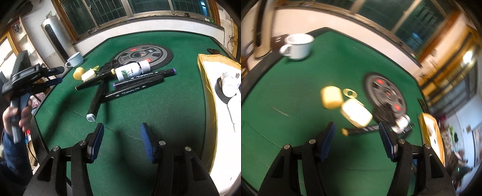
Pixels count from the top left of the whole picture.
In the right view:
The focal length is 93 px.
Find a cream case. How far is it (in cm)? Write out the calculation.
Location: (356, 113)
Endpoints: (348, 121), (362, 105)
Size in pixels = √((362 − 348)² + (121 − 105)²) = 21 px
Actual size ≈ 4.7 cm
Depth = focal length × actual size / size in pixels = 93 × 4.7 / 21 = 20.8 cm
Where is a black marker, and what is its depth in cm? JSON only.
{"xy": [361, 129], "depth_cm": 18.2}
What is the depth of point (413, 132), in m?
0.281
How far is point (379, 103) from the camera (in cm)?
27.4
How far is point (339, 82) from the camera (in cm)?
24.5
